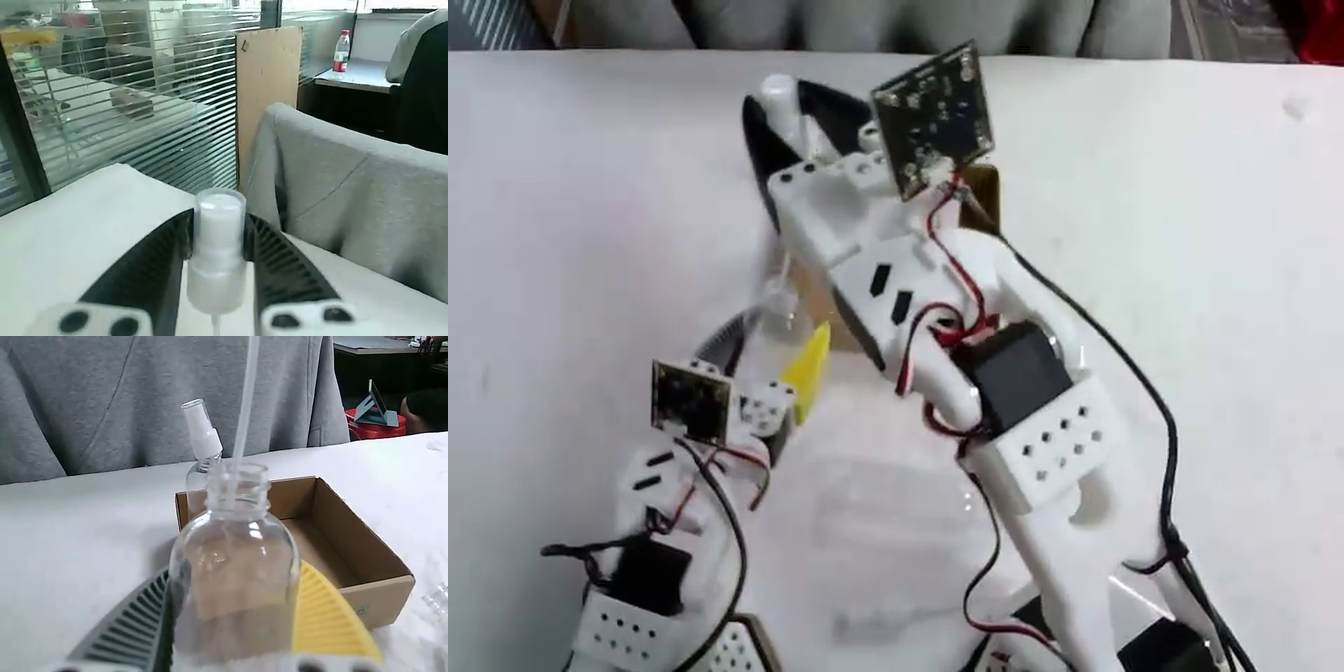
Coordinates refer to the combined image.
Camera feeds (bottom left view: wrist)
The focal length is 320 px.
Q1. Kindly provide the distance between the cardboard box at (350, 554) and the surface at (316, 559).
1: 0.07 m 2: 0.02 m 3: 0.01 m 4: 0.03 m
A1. 4

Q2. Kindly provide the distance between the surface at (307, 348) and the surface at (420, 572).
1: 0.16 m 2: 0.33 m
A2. 2

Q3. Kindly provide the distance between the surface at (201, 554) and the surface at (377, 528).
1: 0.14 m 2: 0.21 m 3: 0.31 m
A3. 3

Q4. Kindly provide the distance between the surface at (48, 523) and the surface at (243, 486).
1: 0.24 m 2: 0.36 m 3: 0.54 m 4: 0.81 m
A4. 2

